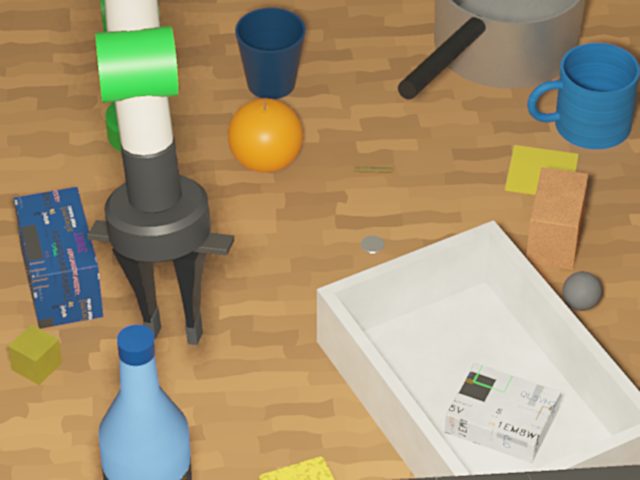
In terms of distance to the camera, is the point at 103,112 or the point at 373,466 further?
the point at 103,112

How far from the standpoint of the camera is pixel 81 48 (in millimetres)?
2432

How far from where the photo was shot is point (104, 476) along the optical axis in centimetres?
181.1

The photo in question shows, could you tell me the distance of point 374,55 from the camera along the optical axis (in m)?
2.425

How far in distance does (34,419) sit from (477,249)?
46.8cm

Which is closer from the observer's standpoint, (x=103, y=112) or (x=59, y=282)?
(x=59, y=282)

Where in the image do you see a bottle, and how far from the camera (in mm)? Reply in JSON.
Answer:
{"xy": [143, 419], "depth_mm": 1750}

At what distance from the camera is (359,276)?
2074 millimetres

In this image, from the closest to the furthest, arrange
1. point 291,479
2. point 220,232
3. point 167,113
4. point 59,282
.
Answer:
1. point 167,113
2. point 291,479
3. point 59,282
4. point 220,232

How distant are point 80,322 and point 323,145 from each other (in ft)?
1.173

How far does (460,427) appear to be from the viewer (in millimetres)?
2012

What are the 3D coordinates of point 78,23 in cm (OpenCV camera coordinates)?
(-27.9, -25.0, 246.4)

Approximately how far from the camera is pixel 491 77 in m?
2.376

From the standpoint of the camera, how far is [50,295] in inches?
82.50

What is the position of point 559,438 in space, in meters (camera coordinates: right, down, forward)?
(0.227, 0.188, 2.023)

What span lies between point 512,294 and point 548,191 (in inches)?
4.96

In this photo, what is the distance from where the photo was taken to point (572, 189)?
2179 mm

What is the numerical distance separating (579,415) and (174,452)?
458mm

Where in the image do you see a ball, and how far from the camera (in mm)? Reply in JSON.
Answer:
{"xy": [582, 291], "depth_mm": 2117}
